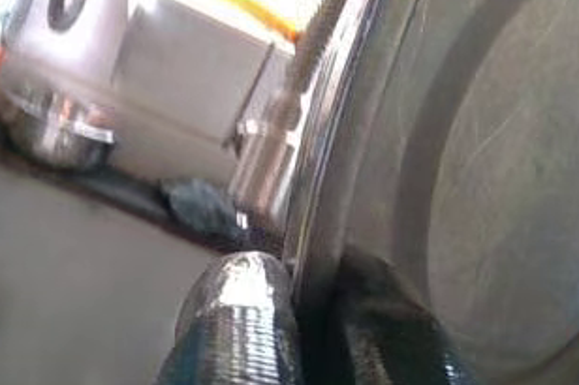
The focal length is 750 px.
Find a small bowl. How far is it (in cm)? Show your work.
Position in the image: (61, 132)
Edges: (2, 103), (108, 153)
Apparent size = √((108 - 2)² + (153 - 103)²) = 117 px
Actual size ≈ 7.6 cm
Distance = focal length · actual size / apparent size = 750 · 7.6 / 117 = 48.7 cm
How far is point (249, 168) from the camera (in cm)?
29.9
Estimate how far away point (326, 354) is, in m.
0.080
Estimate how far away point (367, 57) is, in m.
0.071
